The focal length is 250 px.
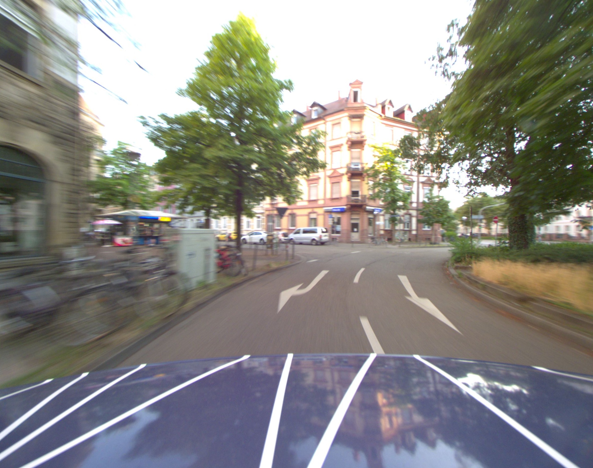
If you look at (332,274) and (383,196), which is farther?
(383,196)

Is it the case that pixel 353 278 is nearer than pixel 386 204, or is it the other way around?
pixel 353 278

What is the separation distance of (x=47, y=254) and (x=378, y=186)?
25812 mm

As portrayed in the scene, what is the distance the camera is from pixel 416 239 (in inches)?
1307

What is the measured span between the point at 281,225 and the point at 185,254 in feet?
104

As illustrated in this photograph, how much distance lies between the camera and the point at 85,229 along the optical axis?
26.6ft

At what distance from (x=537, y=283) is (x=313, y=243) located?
2113cm

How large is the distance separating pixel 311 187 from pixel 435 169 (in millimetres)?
19370

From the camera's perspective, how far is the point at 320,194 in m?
31.2

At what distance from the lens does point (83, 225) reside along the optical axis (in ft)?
27.0

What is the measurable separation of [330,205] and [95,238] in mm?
24807

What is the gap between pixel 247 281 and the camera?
7.77m

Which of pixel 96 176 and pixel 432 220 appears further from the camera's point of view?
pixel 432 220

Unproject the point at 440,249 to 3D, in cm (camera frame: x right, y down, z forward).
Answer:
(1310, 144, 2260)

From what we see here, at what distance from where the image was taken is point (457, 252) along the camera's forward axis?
11.7 m

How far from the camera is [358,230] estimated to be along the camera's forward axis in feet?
112

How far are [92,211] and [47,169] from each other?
1.72 metres

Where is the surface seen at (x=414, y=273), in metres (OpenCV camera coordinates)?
(4.75, 1.58, 10.00)

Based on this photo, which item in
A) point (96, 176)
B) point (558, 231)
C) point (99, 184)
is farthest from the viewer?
point (558, 231)

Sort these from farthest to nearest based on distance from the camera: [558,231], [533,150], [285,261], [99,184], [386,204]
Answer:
[558,231] → [386,204] → [285,261] → [99,184] → [533,150]

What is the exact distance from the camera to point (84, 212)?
7945mm

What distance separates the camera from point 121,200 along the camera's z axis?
86.0ft

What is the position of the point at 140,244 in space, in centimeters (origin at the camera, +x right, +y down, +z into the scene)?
(-1373, 91, 2122)
